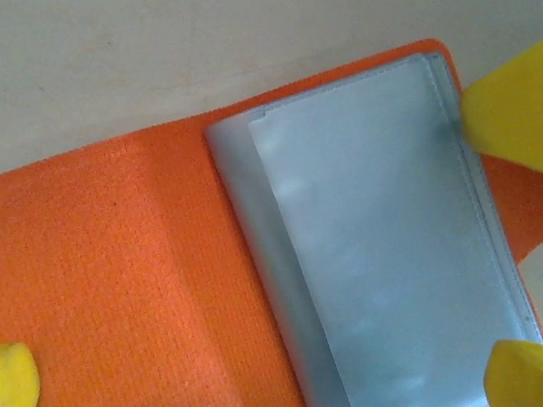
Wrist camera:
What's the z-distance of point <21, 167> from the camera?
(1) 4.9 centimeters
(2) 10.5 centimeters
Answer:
(2) 10.5 centimeters
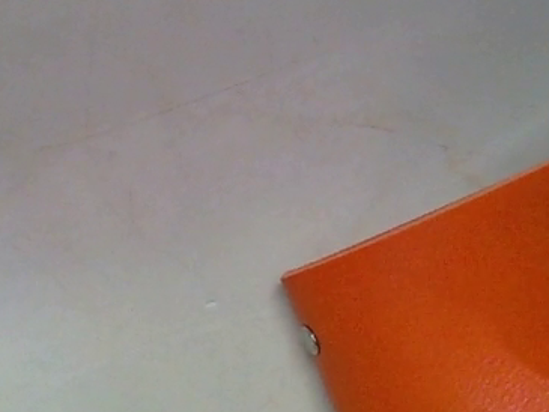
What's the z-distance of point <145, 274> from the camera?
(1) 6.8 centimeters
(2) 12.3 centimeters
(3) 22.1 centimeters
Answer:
(2) 12.3 centimeters
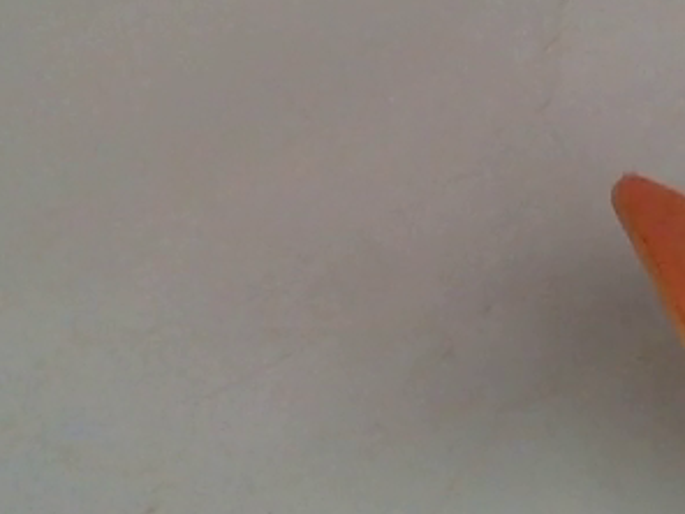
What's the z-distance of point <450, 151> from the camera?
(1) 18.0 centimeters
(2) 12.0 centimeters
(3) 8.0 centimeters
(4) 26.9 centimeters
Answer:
(1) 18.0 centimeters
